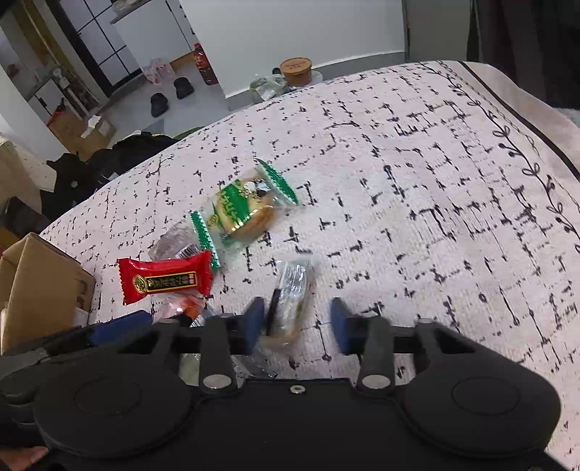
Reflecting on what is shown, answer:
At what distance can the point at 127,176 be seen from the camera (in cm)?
31.1

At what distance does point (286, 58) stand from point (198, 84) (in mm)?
750

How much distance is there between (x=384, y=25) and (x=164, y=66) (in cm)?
169.8

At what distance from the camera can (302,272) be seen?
159 millimetres

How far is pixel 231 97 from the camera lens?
113.7 centimetres

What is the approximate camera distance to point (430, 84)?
0.229 meters

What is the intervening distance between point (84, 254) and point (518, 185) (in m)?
0.469

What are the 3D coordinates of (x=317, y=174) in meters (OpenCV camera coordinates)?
(0.016, -0.051, 0.211)

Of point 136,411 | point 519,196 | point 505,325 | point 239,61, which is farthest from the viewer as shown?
point 239,61

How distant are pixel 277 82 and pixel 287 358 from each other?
1119 mm

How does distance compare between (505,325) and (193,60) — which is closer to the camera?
(505,325)

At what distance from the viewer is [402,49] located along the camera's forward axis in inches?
40.99

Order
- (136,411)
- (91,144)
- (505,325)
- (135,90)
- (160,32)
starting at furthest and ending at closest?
(135,90) > (160,32) > (91,144) > (505,325) > (136,411)

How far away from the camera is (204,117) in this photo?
122.0cm

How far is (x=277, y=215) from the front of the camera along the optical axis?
0.206 metres

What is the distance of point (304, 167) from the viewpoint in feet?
0.719

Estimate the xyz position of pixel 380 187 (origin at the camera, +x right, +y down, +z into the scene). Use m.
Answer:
(0.058, -0.036, 0.183)

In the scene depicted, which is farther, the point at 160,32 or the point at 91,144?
the point at 160,32

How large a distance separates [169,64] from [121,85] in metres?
1.083

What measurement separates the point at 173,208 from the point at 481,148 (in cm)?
29.4

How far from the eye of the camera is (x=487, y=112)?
0.189 m

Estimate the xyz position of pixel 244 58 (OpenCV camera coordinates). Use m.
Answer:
(-0.238, -0.796, 0.993)

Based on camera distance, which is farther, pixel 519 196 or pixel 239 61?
pixel 239 61
